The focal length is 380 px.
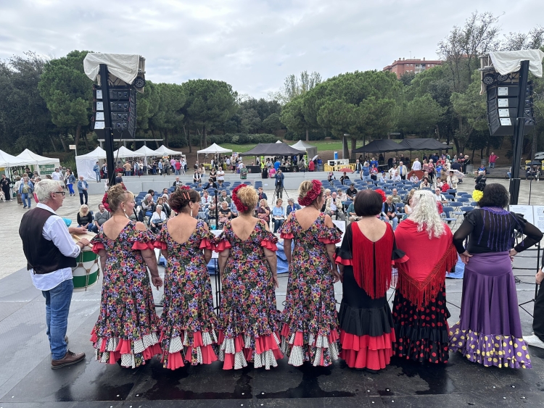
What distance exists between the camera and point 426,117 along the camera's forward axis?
1251 inches

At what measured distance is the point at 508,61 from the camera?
612cm

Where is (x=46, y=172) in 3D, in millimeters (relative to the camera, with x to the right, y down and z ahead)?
(-12177, -1686, 20547)

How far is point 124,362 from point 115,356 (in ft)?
0.31

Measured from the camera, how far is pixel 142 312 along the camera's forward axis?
3113 mm

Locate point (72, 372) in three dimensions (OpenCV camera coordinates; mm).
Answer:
(-1736, 1467, 3312)

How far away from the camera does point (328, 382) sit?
3.04 meters

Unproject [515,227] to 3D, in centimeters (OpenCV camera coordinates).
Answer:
(198, 20, 310)

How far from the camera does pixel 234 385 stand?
3.02 metres

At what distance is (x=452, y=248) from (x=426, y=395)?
1.16 m

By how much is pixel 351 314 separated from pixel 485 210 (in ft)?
4.57

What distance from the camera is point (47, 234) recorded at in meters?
3.11

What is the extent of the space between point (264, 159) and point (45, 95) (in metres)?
18.6

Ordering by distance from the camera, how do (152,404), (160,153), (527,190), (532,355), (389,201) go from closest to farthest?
(152,404), (532,355), (389,201), (527,190), (160,153)

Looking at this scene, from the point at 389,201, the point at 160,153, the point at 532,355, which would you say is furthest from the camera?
the point at 160,153

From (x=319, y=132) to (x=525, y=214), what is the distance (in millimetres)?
41242

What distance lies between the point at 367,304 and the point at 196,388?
151 cm

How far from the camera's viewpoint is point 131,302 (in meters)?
3.08

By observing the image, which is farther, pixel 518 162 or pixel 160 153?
pixel 160 153

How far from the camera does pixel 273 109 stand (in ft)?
167

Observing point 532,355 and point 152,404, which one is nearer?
point 152,404

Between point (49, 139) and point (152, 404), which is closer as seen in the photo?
point (152, 404)

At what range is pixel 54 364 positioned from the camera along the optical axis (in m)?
3.37
